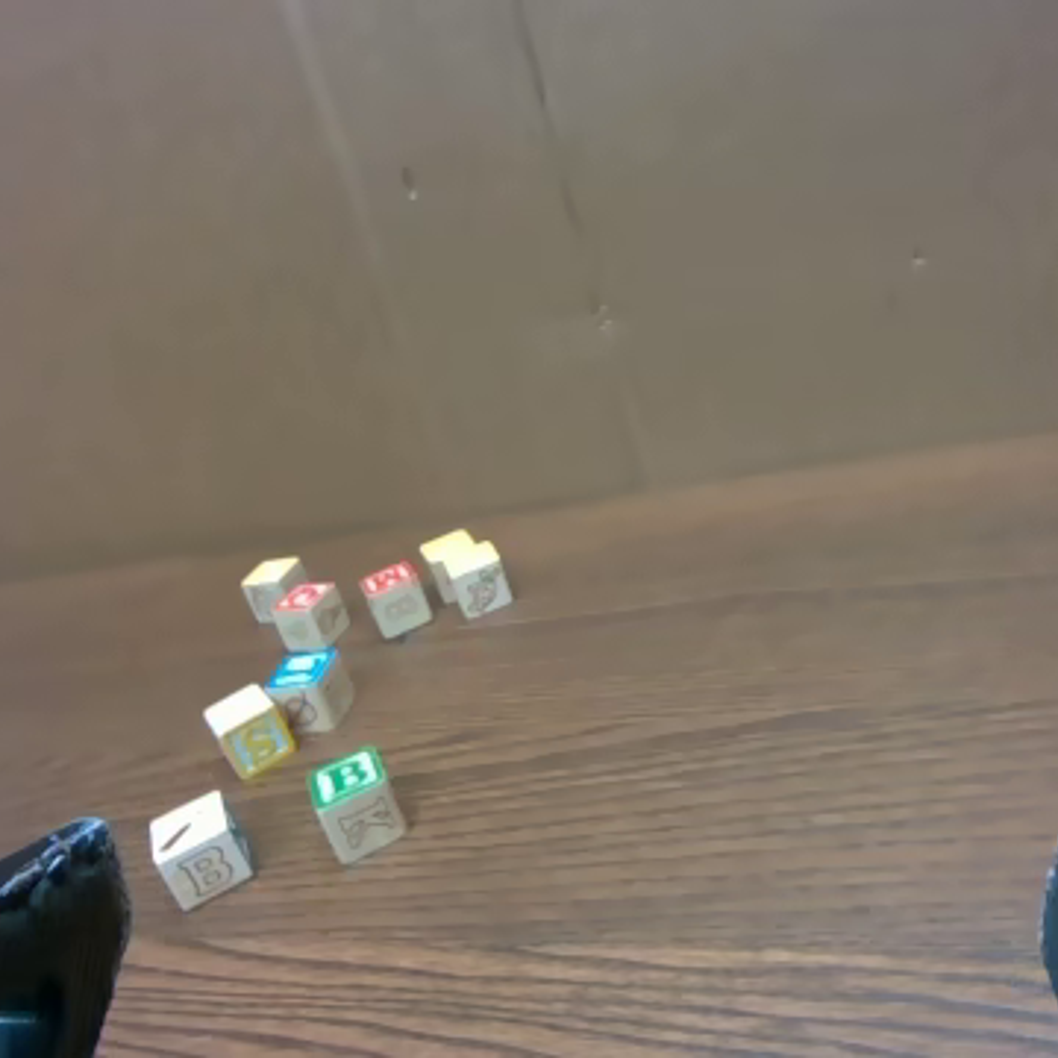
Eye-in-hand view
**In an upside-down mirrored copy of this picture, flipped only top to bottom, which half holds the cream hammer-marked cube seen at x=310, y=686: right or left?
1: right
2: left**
2: left

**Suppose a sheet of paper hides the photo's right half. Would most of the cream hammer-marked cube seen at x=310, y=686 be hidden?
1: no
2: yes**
1: no

